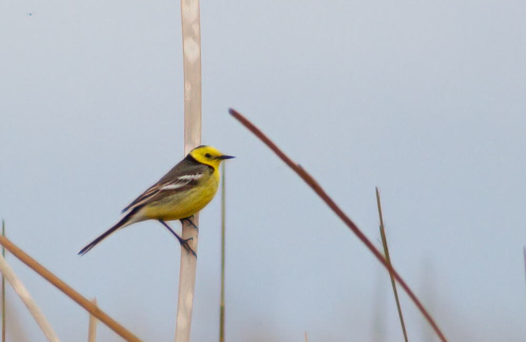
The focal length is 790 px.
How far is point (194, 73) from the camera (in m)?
0.547
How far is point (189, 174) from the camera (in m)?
0.707
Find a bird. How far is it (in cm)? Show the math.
Location: (175, 194)
Opposite edges: (79, 254), (231, 156)
Size in pixels = sqrt((231 - 79)^2 + (254 - 156)^2) = 181 px
Actual size: about 16.0 cm
Depth = focal length * actual size / size in pixels = 790 * 16.0 / 181 = 69.8 cm
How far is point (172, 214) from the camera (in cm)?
68.5
